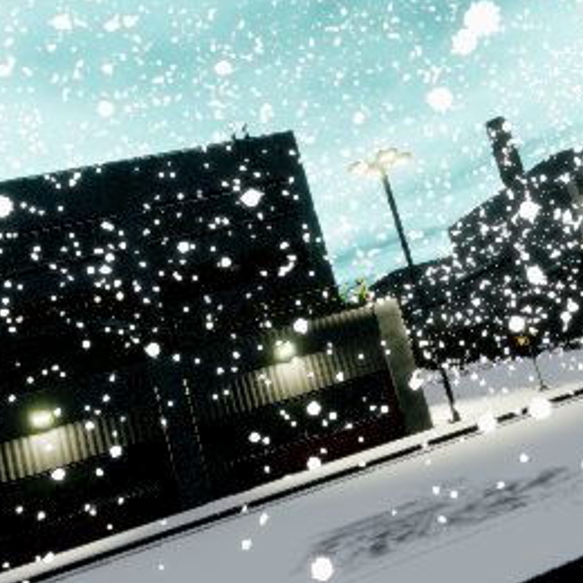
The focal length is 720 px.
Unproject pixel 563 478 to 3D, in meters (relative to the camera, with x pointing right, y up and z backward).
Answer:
(5.18, -3.51, -13.35)

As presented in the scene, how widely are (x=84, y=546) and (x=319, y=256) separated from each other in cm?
1654

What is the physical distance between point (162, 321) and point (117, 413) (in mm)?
8811

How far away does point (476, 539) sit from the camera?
10357 mm

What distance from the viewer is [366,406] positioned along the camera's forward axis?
2616 cm

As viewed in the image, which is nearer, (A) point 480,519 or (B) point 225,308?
(A) point 480,519

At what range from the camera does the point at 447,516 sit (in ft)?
43.9

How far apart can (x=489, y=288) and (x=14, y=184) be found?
52.5m

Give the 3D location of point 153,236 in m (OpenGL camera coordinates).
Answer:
(-6.19, 2.65, -34.13)

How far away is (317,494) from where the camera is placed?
2088 centimetres

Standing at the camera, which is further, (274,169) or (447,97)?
(274,169)

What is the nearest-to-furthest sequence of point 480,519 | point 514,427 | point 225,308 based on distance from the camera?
point 480,519
point 514,427
point 225,308

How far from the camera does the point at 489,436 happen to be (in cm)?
2149

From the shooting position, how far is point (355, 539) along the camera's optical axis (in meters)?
14.0

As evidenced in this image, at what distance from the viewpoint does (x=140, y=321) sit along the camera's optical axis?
33305mm

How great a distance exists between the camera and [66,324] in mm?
29690

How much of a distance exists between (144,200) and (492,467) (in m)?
22.6

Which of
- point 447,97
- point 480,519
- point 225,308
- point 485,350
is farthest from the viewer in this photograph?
point 485,350

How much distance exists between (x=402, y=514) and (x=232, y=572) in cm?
348

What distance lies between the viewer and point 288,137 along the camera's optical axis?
35.6m

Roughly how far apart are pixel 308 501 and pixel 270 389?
238 inches

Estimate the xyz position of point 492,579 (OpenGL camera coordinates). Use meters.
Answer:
(2.39, -3.36, -8.51)

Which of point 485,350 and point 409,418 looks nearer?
point 409,418
